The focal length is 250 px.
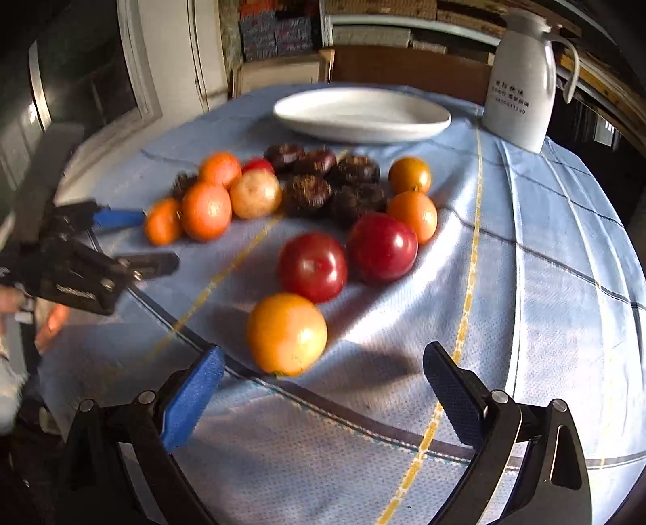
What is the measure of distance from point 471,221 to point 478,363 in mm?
123

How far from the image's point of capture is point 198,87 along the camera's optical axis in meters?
1.01

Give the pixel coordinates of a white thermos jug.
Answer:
[521, 79]

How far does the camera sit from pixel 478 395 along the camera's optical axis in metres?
0.07

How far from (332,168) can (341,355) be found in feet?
0.53

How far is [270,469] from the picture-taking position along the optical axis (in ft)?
0.28

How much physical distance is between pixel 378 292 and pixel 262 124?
0.36 metres

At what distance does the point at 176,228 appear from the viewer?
0.570 feet

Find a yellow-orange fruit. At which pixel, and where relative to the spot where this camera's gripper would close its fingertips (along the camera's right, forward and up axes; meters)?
(287,333), offset (-0.016, -0.032, 0.013)

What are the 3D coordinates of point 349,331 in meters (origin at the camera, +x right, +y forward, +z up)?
(0.013, 0.128, -0.030)

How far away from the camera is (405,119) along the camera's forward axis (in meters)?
0.33

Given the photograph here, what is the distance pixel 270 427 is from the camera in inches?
3.86

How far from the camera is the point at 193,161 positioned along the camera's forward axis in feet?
0.95

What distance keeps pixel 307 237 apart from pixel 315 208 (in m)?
0.06

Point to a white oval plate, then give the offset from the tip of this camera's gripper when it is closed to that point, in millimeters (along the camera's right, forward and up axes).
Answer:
(361, 115), offset (58, 208, 292)

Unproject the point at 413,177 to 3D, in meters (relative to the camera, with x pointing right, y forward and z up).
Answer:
(0.070, 0.178, 0.077)

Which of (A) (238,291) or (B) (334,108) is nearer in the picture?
(A) (238,291)

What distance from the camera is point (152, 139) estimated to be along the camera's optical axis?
94.1cm

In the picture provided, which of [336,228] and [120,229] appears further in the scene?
[120,229]

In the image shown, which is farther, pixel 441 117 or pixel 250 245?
pixel 441 117
